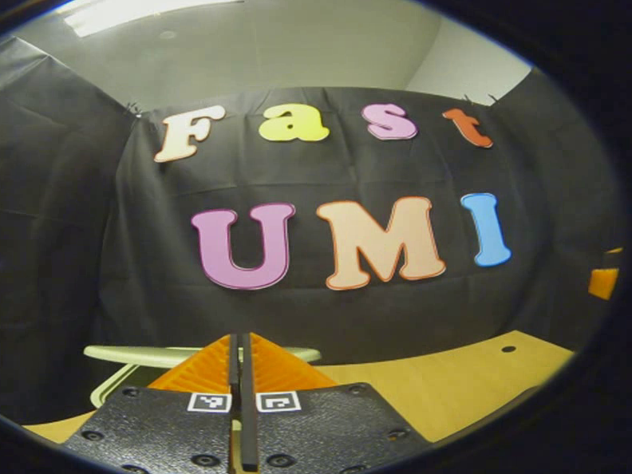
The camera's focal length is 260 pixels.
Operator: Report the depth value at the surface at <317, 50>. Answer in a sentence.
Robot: I'd estimate 1458 millimetres.
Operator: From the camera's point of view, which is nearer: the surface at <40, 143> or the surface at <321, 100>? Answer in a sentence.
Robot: That's the surface at <40, 143>.
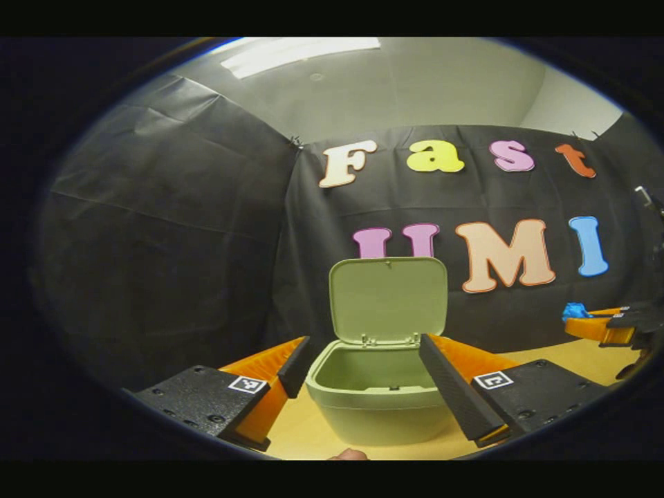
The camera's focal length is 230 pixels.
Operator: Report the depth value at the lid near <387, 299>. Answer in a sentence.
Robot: I'd estimate 333 millimetres.
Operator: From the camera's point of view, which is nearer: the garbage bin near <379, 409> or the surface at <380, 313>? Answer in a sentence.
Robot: That's the garbage bin near <379, 409>.
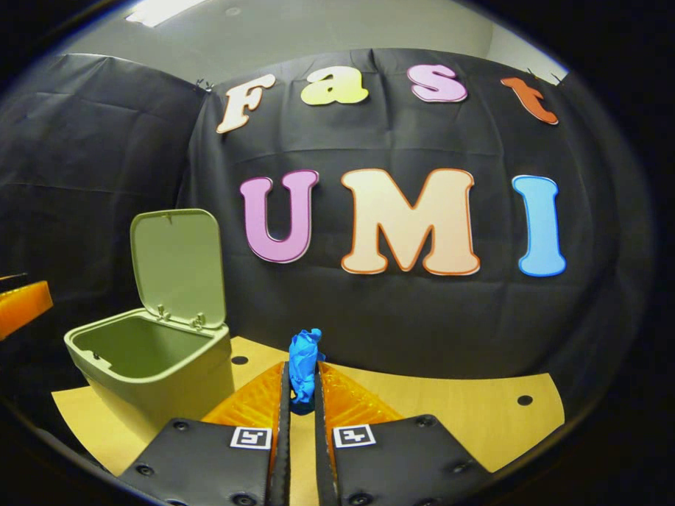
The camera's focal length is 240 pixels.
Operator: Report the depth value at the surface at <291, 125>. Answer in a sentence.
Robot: I'd estimate 722 millimetres.
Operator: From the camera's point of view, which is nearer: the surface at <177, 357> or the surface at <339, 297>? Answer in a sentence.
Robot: That's the surface at <177, 357>.
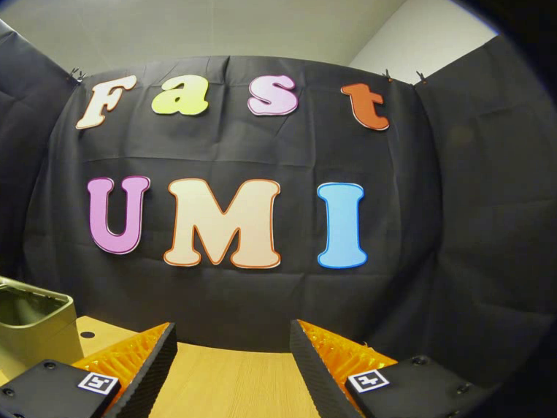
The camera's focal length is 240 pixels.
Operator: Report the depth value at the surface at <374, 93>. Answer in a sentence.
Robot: I'd estimate 898 millimetres.
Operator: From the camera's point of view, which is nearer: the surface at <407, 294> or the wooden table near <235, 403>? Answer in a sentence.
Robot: That's the wooden table near <235, 403>.
